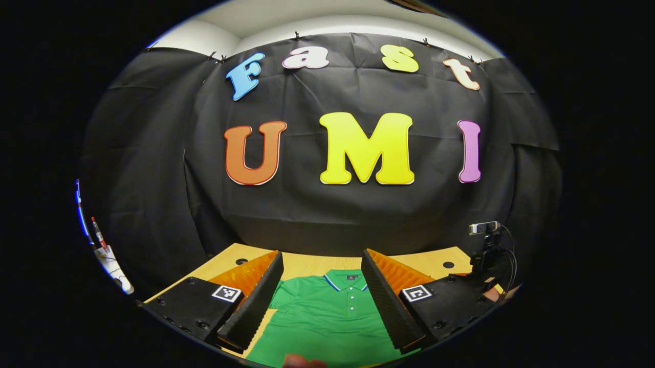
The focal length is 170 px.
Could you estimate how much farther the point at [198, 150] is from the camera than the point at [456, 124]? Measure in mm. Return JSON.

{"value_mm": 115}

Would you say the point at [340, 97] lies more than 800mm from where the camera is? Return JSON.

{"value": false}

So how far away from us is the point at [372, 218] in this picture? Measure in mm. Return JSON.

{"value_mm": 550}

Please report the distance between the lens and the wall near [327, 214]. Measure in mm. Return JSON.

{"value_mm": 570}

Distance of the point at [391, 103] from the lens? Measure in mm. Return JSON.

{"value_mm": 506}

